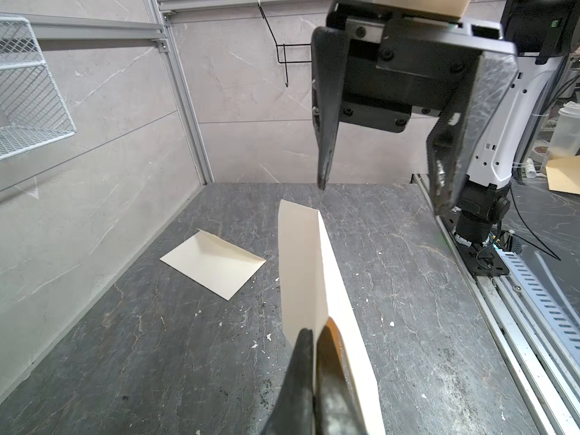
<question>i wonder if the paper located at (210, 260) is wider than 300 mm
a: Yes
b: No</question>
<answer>b</answer>
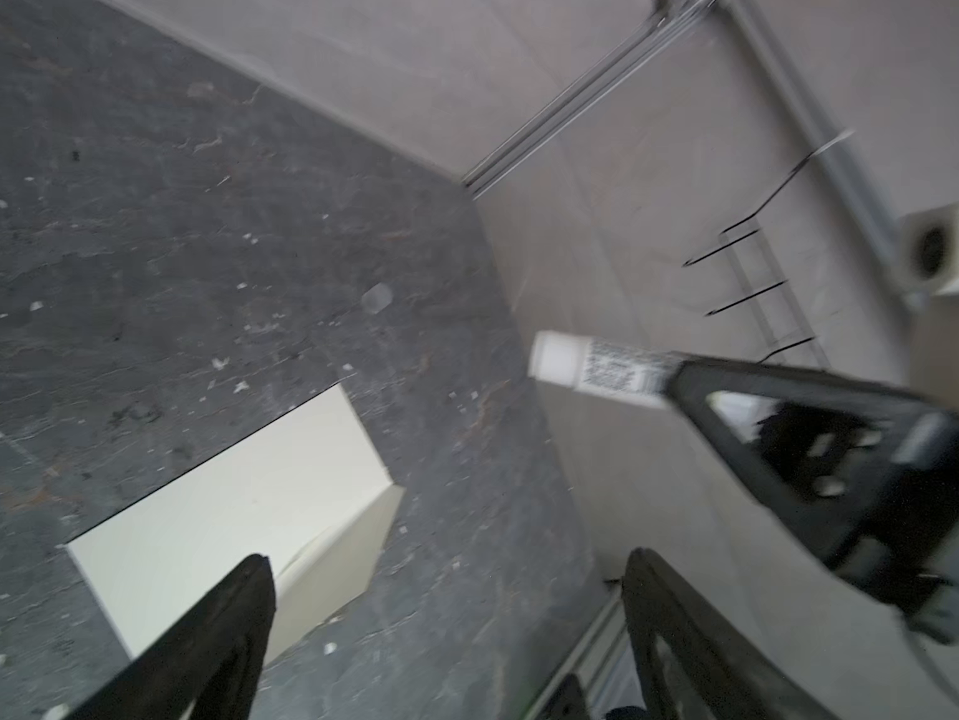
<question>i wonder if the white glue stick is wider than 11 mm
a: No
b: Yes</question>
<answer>b</answer>
